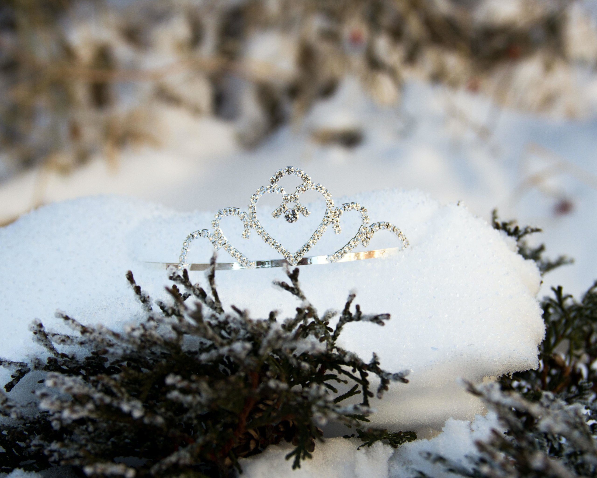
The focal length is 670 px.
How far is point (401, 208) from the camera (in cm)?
32.4
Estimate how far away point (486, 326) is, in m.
0.263
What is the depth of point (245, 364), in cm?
21.5
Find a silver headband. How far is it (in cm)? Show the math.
Pixel: (289, 218)
Endpoints: (159, 263), (399, 229)
Span in the image = sqrt((399 - 159)**2 + (263 - 229)**2) = 242 px
Actual span ~ 11.6 cm
Distance from the camera = focal length * actual span / span in the image = 670 * 11.6 / 242 = 32.1 cm
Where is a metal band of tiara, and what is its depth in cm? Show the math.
Pixel: (303, 261)
Endpoints: (150, 263), (401, 249)
Span in the image = sqrt((401 - 150)**2 + (263 - 249)**2) = 251 px
Actual span ~ 11.7 cm
Distance from the camera = focal length * actual span / span in the image = 670 * 11.7 / 251 = 31.2 cm
